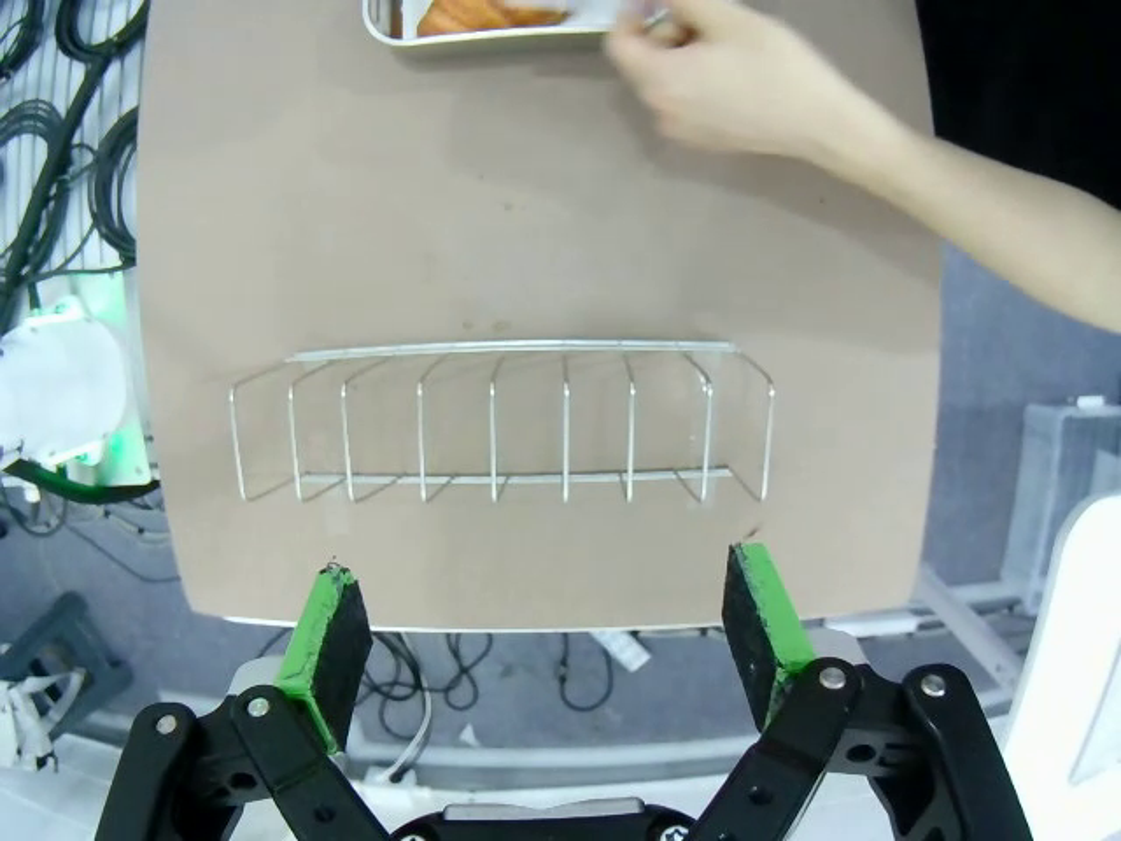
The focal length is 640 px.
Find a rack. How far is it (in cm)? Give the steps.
Position in the image: (624, 368)
Opposite edges: (501, 499), (502, 341)
Size in pixels = sqrt((502 - 501)^2 + (499 - 341)^2) = 158 px
Actual size ≈ 10.7 cm
Depth = focal length * actual size / size in pixels = 640 * 10.7 / 158 = 43.3 cm
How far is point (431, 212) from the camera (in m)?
0.39
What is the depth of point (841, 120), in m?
0.25
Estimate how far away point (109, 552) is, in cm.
148.2
